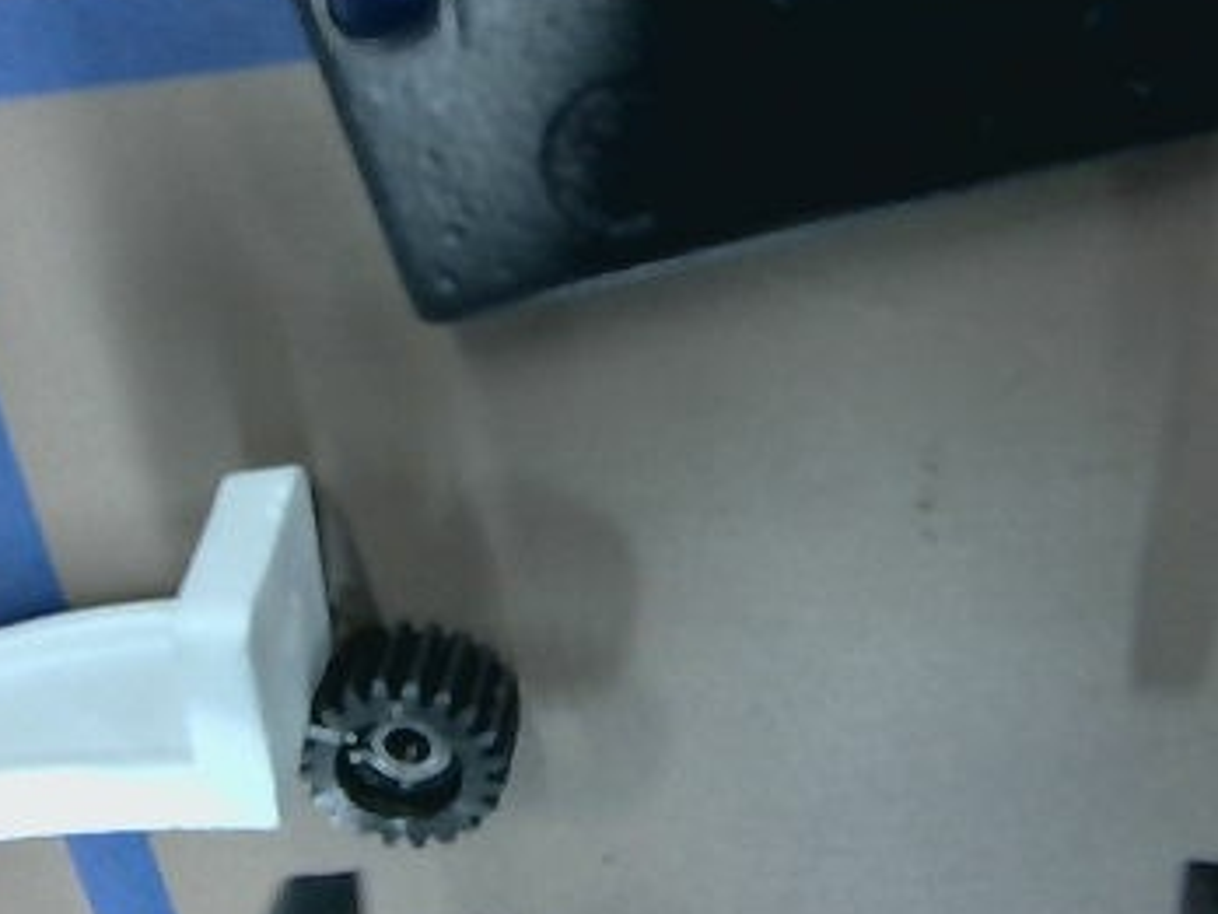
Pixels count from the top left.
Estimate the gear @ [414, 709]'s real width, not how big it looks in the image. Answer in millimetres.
20 mm
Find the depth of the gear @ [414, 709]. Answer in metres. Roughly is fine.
0.16 m
